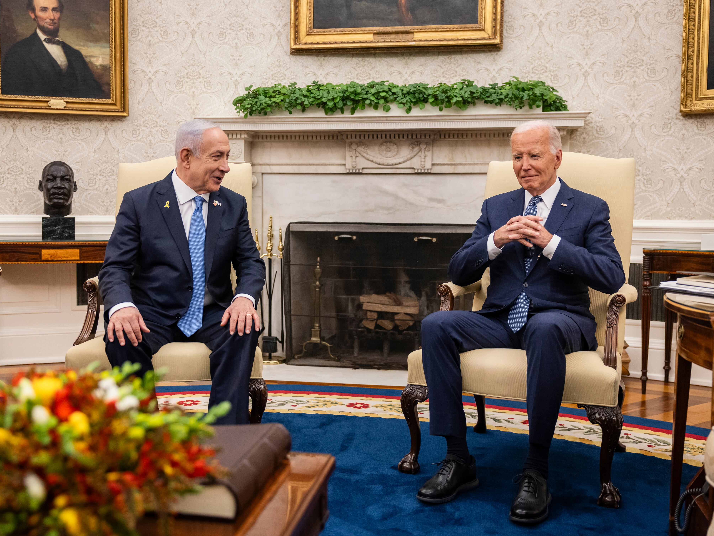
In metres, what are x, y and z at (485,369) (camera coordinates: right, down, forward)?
(0.45, 0.36, 2.12)

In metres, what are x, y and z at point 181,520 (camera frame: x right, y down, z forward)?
(-0.29, 0.42, 1.00)

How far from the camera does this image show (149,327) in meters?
2.32

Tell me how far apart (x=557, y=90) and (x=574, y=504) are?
296 cm

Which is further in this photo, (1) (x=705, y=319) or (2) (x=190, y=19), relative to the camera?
(2) (x=190, y=19)

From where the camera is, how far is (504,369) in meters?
2.09

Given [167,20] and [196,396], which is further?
[167,20]

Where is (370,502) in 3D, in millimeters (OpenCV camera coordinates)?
(45, 812, 2082)

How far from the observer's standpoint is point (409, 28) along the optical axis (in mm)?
4249

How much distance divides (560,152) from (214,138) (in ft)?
4.57

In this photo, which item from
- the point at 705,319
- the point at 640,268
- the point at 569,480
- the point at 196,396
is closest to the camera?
the point at 705,319

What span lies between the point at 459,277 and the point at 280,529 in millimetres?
1628

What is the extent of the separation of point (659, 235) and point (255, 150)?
2.85 metres

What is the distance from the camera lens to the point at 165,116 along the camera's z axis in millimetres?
4461

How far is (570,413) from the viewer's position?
126 inches

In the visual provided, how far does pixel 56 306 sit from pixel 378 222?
2.42 meters

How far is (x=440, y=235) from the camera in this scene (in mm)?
4075

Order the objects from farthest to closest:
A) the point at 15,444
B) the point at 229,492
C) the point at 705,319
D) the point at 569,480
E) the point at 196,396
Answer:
the point at 196,396
the point at 569,480
the point at 705,319
the point at 229,492
the point at 15,444

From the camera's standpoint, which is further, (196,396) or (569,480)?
(196,396)

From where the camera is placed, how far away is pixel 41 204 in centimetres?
437

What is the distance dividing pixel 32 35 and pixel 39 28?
0.23ft

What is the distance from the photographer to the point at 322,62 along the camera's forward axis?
4.40m

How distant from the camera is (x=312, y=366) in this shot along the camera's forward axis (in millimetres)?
4244
